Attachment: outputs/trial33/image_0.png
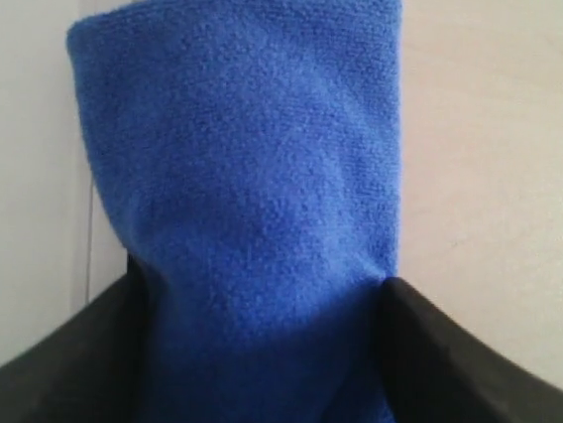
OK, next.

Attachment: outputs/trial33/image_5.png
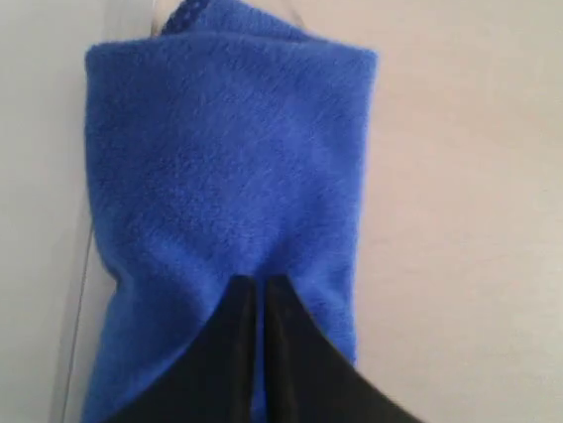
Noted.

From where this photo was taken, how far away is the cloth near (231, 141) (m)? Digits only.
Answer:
0.134
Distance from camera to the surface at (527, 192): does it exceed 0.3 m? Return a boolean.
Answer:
False
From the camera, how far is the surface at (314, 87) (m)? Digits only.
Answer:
0.143
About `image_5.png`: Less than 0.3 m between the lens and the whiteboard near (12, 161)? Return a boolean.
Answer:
True
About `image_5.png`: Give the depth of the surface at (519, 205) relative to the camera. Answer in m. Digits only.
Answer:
0.209
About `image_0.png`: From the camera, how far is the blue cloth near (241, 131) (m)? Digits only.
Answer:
0.105
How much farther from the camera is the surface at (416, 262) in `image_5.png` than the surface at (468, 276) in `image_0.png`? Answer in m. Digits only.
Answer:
0.030
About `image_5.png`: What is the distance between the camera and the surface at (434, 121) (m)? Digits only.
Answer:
0.199
